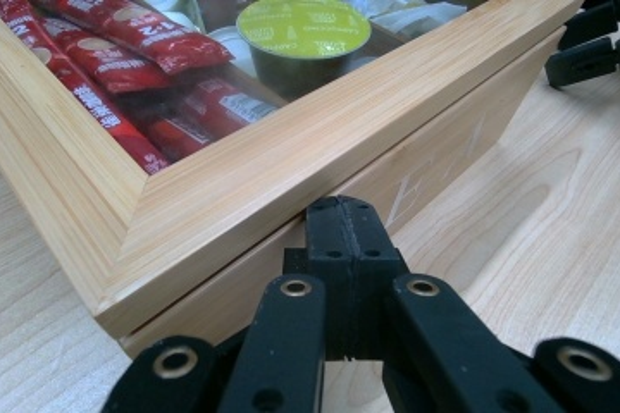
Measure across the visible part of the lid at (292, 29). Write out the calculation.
Real span ≈ 5.1 cm
Edge pixels: (240, 29), (369, 29)
Span in pixels = 369 - 240 = 129 px
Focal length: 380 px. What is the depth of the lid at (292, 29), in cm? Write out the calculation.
Depth = focal length × real span / span in pixels = 380 × 5.1 / 129 = 15.0 cm
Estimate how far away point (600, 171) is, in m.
0.227
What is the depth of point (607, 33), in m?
0.299
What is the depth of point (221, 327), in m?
0.094
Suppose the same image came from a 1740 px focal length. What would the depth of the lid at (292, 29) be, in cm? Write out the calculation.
Depth = focal length × real span / span in pixels = 1740 × 5.1 / 129 = 68.8 cm
